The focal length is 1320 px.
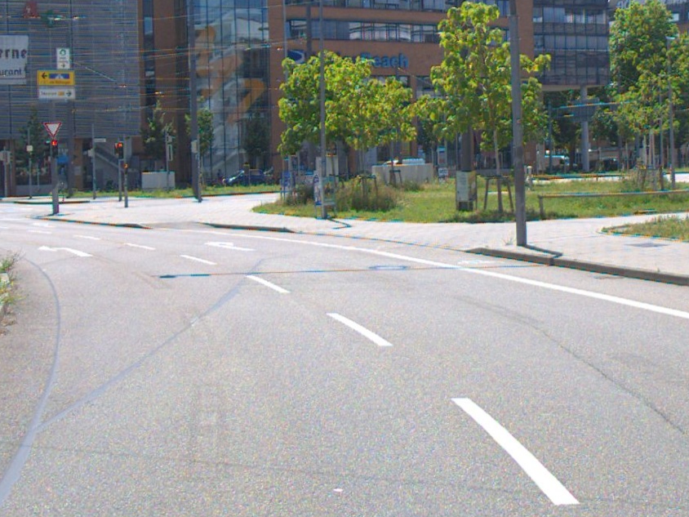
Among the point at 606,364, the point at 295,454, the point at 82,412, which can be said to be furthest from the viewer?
the point at 606,364

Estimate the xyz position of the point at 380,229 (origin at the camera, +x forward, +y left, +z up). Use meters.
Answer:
(36.39, -0.98, 0.78)

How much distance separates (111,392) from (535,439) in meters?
3.50

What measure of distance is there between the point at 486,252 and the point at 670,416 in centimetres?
1713

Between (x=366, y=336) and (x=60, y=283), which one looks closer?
(x=366, y=336)

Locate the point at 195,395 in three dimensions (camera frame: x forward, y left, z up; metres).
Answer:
(9.54, 1.05, -0.92)

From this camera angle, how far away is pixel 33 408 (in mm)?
9249

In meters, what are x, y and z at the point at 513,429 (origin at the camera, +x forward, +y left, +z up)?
(8.05, -1.03, -0.99)

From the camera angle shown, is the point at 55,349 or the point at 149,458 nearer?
the point at 149,458

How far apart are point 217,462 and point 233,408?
1742 millimetres

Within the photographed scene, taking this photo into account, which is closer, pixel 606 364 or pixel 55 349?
pixel 606 364

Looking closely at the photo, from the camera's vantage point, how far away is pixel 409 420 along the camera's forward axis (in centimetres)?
847

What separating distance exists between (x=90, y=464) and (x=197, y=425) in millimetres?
1131

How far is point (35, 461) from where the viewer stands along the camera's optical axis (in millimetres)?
7419

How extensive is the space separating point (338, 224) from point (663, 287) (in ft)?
73.8

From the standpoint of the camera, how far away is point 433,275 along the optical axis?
20.9 metres

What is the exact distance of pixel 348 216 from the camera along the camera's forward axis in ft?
138

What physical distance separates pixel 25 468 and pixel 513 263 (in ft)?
55.2

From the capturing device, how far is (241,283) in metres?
19.9

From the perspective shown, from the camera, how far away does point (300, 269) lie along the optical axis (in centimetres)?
2259

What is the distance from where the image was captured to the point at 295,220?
4388cm

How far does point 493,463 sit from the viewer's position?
7044 mm

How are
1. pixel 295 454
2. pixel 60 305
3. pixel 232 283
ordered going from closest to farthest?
pixel 295 454 < pixel 60 305 < pixel 232 283
